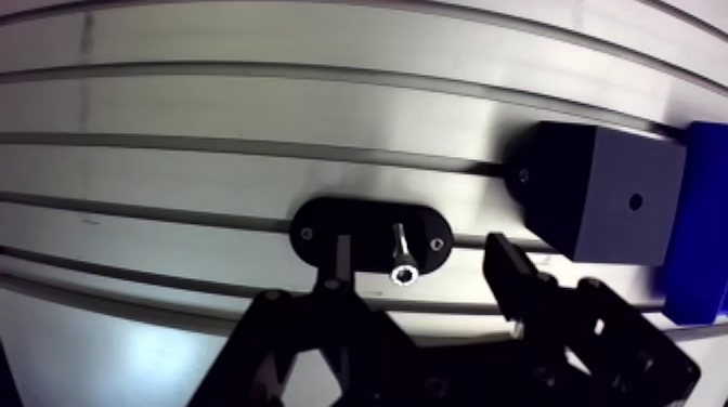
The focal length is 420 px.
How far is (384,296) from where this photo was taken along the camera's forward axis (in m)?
0.279

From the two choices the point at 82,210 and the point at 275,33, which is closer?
the point at 275,33

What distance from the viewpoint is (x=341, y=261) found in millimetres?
153

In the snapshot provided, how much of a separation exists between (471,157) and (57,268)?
32.7 centimetres

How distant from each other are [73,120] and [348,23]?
20.7 centimetres

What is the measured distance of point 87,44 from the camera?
237 mm

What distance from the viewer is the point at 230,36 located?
23.9cm

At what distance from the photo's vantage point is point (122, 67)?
249 millimetres

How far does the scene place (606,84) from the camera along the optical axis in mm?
244

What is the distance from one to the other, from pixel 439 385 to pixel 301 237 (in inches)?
7.26

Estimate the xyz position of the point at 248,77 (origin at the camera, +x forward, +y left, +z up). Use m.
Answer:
(0.245, 0.062, 0.081)

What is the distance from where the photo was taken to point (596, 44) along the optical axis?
24.4 cm

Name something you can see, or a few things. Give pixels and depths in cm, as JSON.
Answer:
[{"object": "silver socket-head bolt", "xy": [403, 260], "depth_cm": 22.2}, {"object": "dark grey block", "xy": [601, 189], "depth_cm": 19.0}, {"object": "black oval holder", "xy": [313, 230], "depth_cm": 25.5}]

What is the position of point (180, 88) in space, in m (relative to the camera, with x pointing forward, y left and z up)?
(0.246, 0.109, 0.078)

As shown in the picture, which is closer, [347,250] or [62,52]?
[347,250]

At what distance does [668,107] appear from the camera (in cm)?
24.6

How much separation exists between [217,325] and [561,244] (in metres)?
0.233

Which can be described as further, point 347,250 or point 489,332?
point 489,332
